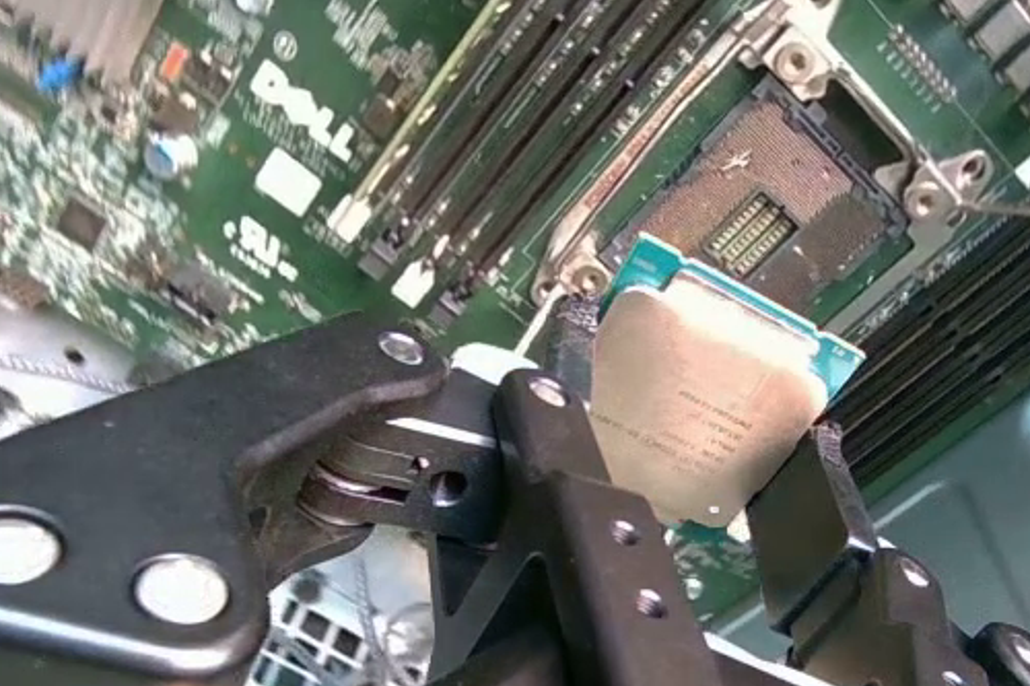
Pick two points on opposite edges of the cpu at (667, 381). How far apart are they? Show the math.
True span ≈ 4.1 cm
Endpoints: (593, 340), (791, 450)
Apparent span = √((791 - 593)² + (450 - 340)²) = 227 px
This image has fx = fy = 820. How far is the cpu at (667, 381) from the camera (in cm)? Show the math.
Depth = focal length · true span / apparent span = 820 · 4.1 / 227 = 14.8 cm
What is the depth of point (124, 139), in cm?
19.6
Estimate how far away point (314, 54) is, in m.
0.18
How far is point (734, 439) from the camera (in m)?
0.15
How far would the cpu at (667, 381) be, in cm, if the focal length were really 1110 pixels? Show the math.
Depth = focal length · true span / apparent span = 1110 · 4.1 / 227 = 20.0 cm
